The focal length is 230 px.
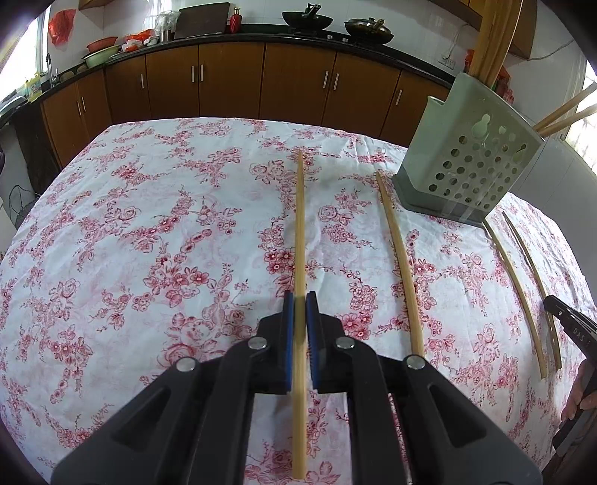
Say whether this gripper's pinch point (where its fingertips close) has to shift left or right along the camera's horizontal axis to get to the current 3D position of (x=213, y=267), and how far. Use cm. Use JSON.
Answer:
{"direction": "left", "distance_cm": 5.1}

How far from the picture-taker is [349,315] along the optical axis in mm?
127

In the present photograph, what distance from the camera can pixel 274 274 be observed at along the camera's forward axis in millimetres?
136

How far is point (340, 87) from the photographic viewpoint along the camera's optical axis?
1018 mm

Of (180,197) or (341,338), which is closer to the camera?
(341,338)

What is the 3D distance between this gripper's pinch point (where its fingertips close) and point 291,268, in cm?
2.2

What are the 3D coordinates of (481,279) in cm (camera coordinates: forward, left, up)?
(15.9, -16.9, -3.3)

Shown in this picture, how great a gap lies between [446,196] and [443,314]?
0.384ft

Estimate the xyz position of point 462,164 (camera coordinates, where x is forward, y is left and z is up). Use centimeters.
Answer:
(15.4, -14.6, 6.9)

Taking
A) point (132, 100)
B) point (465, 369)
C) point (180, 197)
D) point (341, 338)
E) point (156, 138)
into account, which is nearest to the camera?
point (341, 338)

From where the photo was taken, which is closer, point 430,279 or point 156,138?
point 430,279

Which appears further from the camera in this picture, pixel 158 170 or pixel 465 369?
pixel 158 170

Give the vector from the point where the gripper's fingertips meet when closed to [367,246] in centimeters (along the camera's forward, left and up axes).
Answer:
(3.1, -5.2, 3.2)

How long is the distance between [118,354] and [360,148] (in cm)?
30.8

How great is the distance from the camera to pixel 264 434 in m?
0.08

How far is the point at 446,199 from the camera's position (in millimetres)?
188

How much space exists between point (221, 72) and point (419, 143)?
124.8 centimetres

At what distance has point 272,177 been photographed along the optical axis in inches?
7.74

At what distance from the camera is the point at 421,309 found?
0.14m

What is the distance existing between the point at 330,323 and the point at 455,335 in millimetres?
108

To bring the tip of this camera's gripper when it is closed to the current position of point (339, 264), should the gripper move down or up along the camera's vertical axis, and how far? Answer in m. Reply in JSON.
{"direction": "up", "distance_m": 0.021}

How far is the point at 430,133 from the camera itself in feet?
0.52

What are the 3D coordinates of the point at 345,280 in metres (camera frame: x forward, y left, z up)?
(0.141, -0.030, -0.023)

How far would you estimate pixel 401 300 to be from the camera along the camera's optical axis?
0.14 meters

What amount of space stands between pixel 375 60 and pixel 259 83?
63.8 centimetres

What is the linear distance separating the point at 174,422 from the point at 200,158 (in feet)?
0.72

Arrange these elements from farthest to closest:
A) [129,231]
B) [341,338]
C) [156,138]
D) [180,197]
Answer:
[156,138]
[180,197]
[129,231]
[341,338]
